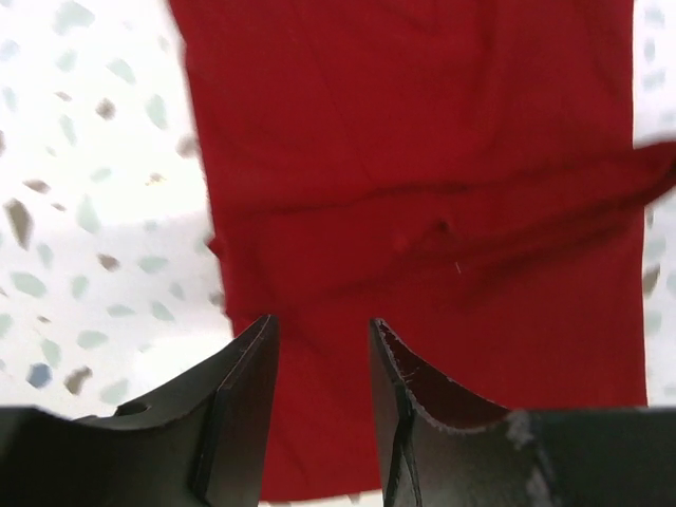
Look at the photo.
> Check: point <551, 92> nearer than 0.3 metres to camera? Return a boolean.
true
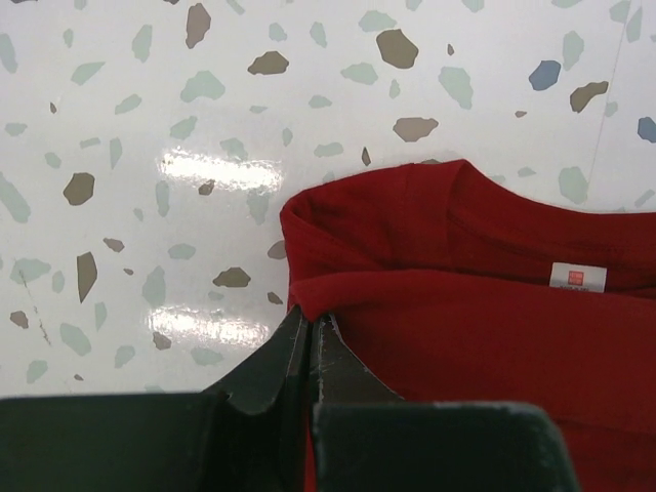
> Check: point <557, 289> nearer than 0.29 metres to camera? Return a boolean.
true
